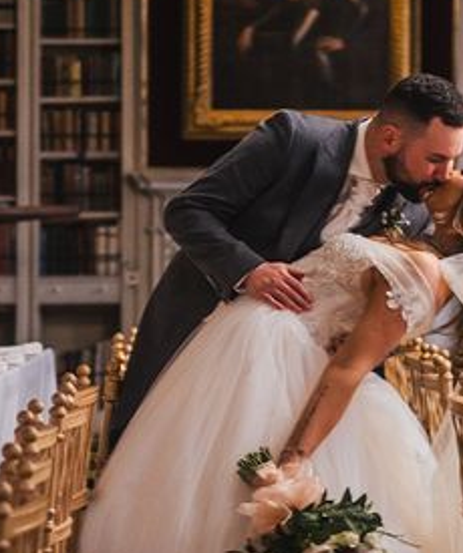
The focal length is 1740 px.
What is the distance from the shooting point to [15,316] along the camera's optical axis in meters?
10.1

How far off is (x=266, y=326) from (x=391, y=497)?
0.49m

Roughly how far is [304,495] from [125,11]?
6.63m

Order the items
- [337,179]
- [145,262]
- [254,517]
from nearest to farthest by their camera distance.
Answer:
[254,517]
[337,179]
[145,262]

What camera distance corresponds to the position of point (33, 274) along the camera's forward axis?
10.1 metres

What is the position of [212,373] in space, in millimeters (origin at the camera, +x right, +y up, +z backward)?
(-43, -220, -3971)

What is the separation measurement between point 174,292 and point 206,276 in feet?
0.92

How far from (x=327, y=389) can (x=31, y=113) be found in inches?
256

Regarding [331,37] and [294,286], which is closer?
[294,286]

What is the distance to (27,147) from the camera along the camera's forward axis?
33.0 ft

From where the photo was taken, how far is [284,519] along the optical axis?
372cm

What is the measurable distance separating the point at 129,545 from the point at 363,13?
261 inches

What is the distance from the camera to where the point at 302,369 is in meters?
3.93

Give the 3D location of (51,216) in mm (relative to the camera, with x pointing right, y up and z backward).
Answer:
(-866, 290, -8457)

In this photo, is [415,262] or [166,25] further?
[166,25]

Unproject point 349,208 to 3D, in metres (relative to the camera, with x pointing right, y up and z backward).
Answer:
(0.30, 0.17, -4.41)

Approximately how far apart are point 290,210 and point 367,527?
40.3 inches

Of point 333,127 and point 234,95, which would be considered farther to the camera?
point 234,95

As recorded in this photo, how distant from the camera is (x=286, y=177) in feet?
14.6

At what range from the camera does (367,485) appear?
397cm

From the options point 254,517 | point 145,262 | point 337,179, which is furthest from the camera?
point 145,262

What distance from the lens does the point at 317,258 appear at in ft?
13.3

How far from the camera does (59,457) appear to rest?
3.78 meters
